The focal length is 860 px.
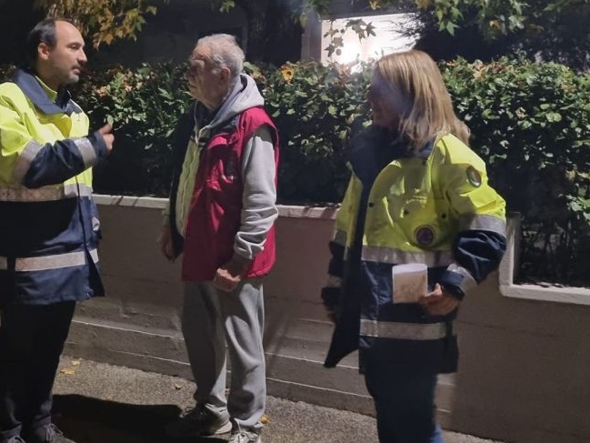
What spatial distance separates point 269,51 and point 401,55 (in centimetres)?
386

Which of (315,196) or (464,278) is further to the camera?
(315,196)

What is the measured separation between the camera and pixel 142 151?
599cm

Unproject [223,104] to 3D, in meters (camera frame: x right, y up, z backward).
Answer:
(-0.34, 0.55, -4.10)

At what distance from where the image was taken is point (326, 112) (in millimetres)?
5190

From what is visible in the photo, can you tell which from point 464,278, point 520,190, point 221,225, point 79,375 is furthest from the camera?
point 79,375

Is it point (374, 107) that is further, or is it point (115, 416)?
point (115, 416)

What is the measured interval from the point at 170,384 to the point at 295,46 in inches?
119

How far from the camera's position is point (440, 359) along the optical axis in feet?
10.1

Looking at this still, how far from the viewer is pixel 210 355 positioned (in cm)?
450

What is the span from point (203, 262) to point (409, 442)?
143 cm

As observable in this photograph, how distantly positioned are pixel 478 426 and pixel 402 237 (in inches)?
76.0

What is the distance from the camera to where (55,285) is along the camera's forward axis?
12.9 feet

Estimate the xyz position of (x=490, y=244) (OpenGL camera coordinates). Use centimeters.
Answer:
(66, -8, -292)

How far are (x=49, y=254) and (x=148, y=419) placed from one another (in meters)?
1.38

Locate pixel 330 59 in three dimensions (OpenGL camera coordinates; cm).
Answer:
(23, 107, -573)

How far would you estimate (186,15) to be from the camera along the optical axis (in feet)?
43.8

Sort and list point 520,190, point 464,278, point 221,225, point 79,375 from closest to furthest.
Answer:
point 464,278 → point 221,225 → point 520,190 → point 79,375

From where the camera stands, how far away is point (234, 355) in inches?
164

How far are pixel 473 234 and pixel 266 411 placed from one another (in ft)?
8.03

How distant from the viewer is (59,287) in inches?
156

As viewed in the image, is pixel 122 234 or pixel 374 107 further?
pixel 122 234

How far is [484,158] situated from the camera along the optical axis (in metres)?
4.75
